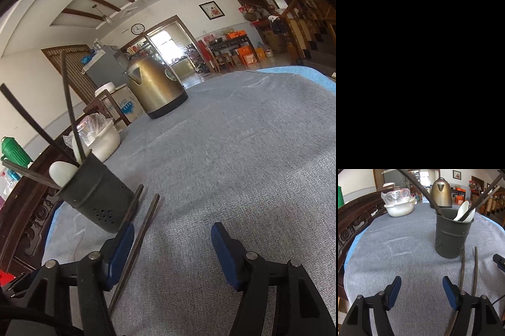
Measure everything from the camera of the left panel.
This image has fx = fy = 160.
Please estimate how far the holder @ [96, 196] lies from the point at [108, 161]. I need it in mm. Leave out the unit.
317
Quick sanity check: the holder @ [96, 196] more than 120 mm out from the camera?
yes
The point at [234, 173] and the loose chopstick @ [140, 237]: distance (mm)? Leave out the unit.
127
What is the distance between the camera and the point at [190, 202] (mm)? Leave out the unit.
169
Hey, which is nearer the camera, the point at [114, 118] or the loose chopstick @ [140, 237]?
loose chopstick @ [140, 237]
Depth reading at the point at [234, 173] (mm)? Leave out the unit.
162
